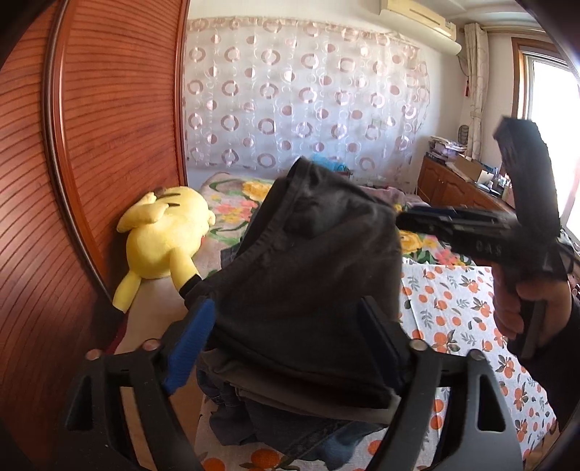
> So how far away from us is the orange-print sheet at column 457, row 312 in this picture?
Somewhere near 292 mm.
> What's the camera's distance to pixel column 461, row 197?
Close to 1398 mm.
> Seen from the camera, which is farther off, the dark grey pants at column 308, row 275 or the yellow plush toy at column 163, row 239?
It's the yellow plush toy.
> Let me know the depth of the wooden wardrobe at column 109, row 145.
I'd estimate 448 mm.
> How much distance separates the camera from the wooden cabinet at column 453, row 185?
Close to 1488 mm.
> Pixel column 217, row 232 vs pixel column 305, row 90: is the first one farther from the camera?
no
